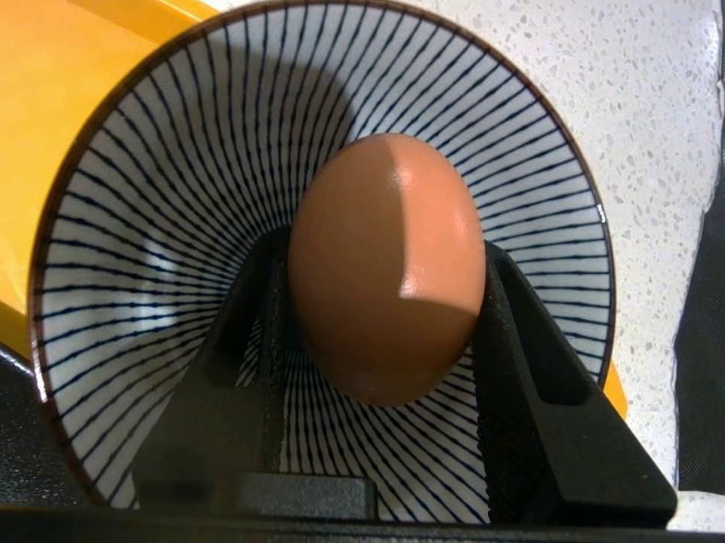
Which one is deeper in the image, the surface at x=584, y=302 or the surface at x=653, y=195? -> surface at x=653, y=195
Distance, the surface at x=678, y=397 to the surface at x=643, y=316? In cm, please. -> 4
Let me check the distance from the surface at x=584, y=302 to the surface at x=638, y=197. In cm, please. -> 13
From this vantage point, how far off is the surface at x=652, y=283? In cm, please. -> 23
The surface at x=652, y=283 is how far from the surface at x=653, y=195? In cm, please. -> 4
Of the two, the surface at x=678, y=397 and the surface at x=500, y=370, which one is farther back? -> surface at x=678, y=397
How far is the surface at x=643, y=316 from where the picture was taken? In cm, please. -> 22
